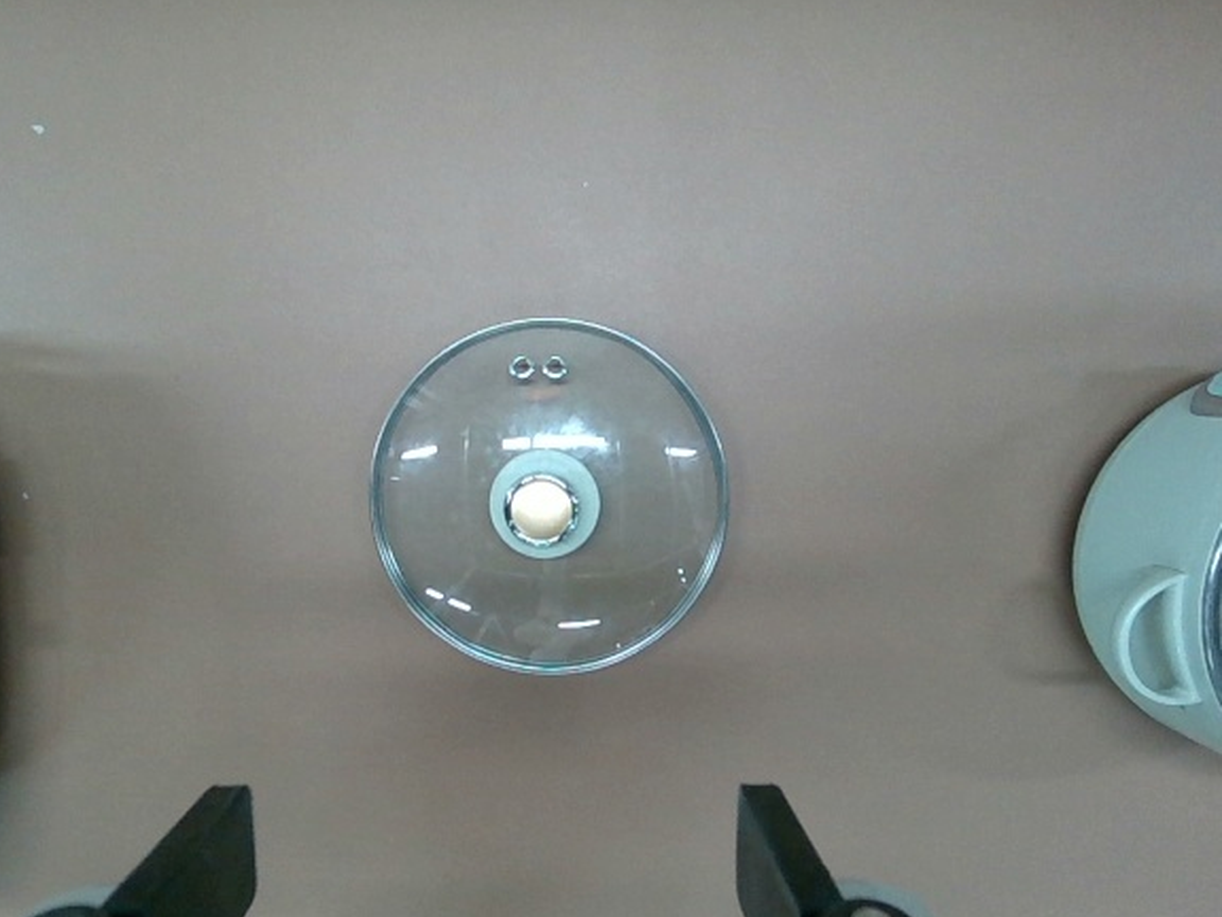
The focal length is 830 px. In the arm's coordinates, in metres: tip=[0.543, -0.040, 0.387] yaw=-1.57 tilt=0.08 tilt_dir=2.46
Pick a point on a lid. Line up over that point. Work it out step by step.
Lid: at (550, 485)
Spot straight below the gripper: (561, 510)
Error right in the picture ≈ -0.006 m
Error up in the picture ≈ 0.015 m
Picture right, in the arm's axes = (cos(yaw), sin(yaw)) = (cos(-1.57), sin(-1.57)) = (0.001, -1.000)
Picture up, in the arm's axes = (-sin(yaw), cos(yaw)) = (1.000, 0.001)
Move = error right × picture right + error up × picture up = -0.006 × (0.001, -1.000) + 0.015 × (1.000, 0.001) = (0.015, 0.006) m
Goal = tip + move = (0.543, -0.040) + (0.015, 0.006) = (0.558, -0.034) m
Distance to move = √(0.015² + 0.006²) = 0.016 m
Lined up already (within 0.02 m)? 0.016 < 0.02, so yes
